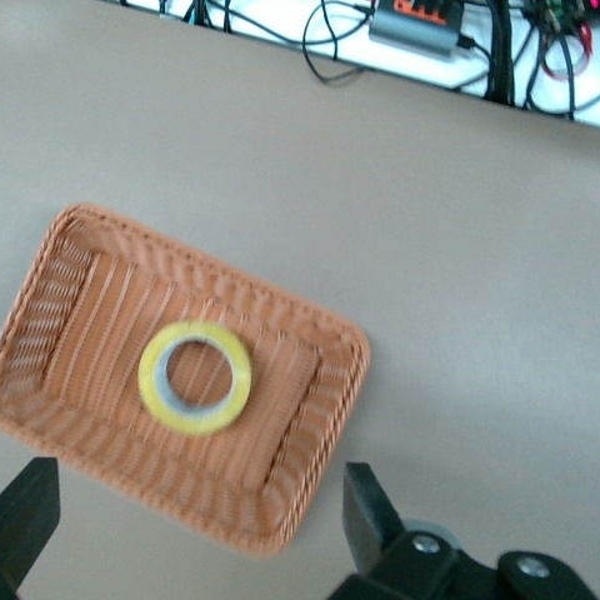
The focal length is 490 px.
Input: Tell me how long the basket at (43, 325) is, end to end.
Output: roughly 347 mm
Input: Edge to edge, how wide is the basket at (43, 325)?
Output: roughly 245 mm
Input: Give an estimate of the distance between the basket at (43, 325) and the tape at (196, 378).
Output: roughly 175 mm
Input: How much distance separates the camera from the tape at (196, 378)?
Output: roughly 535 mm
